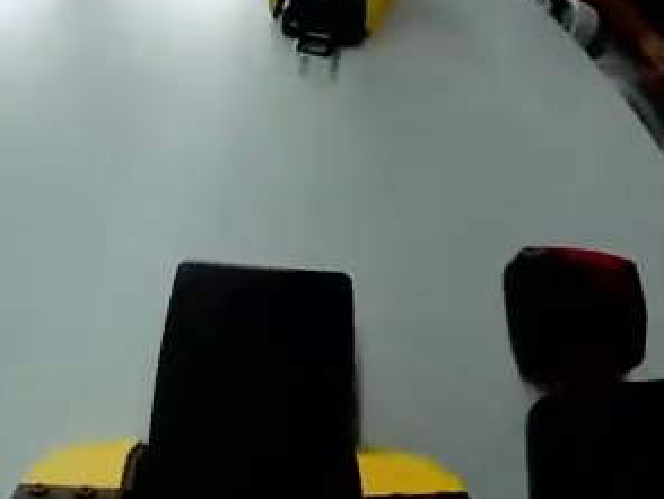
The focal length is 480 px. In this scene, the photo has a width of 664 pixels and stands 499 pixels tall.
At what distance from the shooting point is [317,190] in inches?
7.38

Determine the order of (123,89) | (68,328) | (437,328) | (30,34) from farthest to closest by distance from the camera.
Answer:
(30,34) > (123,89) > (437,328) > (68,328)

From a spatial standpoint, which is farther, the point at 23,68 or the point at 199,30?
the point at 199,30

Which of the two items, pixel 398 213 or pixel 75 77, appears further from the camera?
pixel 75 77

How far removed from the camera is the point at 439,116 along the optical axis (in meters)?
0.232

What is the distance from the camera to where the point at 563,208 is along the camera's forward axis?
204 millimetres

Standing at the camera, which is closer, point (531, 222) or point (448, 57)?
point (531, 222)

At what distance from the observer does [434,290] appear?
165mm

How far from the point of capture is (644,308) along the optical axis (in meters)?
0.141

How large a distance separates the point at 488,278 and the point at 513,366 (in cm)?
3.6

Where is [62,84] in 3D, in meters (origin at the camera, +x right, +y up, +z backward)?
(-0.141, 0.088, -0.214)

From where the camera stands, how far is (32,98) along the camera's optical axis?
205 millimetres

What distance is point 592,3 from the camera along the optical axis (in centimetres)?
77.9

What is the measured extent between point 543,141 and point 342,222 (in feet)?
0.436

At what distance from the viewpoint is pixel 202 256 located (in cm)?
16.0

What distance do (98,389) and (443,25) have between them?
12.27 inches

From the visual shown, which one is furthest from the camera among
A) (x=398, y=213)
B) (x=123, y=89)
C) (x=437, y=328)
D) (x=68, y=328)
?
(x=123, y=89)

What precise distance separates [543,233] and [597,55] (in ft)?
2.701

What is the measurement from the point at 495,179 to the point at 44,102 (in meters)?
0.225

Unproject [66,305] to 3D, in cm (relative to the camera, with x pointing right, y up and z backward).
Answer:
(-8.6, -2.0, -13.9)

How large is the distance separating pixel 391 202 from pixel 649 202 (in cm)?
15.6

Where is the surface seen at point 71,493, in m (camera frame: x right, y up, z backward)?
(-0.048, -0.049, -0.074)

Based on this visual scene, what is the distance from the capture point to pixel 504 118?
9.53 inches
